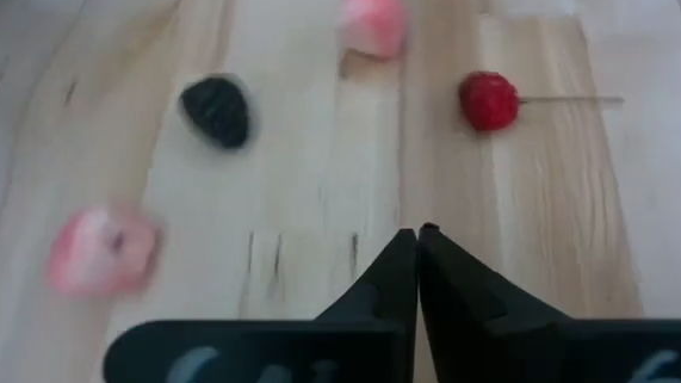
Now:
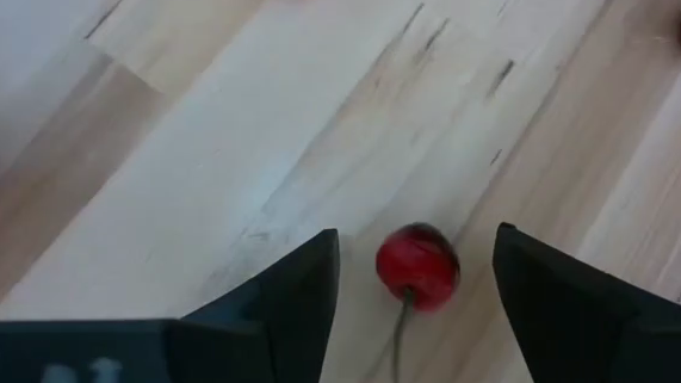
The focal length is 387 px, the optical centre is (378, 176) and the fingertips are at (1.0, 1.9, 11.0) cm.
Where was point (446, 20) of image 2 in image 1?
[280, 236]
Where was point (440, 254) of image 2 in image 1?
out of view
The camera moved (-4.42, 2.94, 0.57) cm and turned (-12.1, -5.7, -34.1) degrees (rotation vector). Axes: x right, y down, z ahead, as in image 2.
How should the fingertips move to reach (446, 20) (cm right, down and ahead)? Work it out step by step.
In image 1: (280, 236)
Lens distortion: small
Corrected for the turn = (280, 236) rotated by (12.1, 5.7, 34.1) degrees = (325, 105)
Shift in x = 325 - 446 = -121 px
Pixels from centre = 325 - 378 = -53 px
Depth = (focal length · move right - pixels from centre · move ahead) / shift = (387 · (-4.42) - (-53) · 0.57) / (-121) = (-1710.54 - (-30.21)) / (-121) = -1680.33 / (-121) = 13.9 cm
Right of the camera = (x - centre x) · depth / focal length = (446 - 378) · 13.9 / 387 = 2.4 cm
Down from the camera = (y - centre y) · depth / focal length = (20 - 176) · 13.9 / 387 = -5.6 cm
From the fingertips = (right, down, depth) - fingertips = (2.4, -5.6, 13.9) - (1.0, 1.9, 11.0) = (1.4, -7.5, 2.9) cm
Between the fingers? no
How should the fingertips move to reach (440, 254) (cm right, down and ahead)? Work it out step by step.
In image 1: out of view, so can't triangulate
Depth ≈ 11.5 cm
Right of the camera = (x - centre x) · depth / focal length = (440 - 378) · 11.5 / 387 = 1.8 cm
Down from the camera = (y - centre y) · depth / focal length = (254 - 176) · 11.5 / 387 = 2.3 cm
From the fingertips = (right, down, depth) - fingertips = (1.8, 2.3, 11.5) - (1.0, 1.9, 11.0) = (0.8, 0.4, 0.5) cm
Between the fingers? yes
